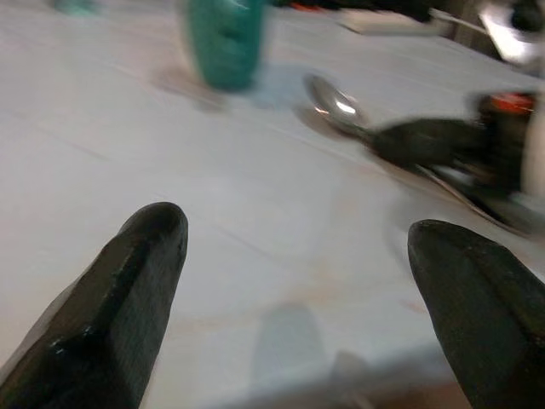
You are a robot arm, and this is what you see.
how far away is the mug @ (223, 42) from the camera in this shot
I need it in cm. It's roughly 26.4 cm from the lens.
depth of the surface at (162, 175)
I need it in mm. It's 206 mm away.
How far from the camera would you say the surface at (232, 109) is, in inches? I'd say 11.2 in.
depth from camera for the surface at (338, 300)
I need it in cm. Close to 15.1 cm.
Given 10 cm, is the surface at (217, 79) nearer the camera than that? no
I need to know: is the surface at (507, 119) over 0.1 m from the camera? yes
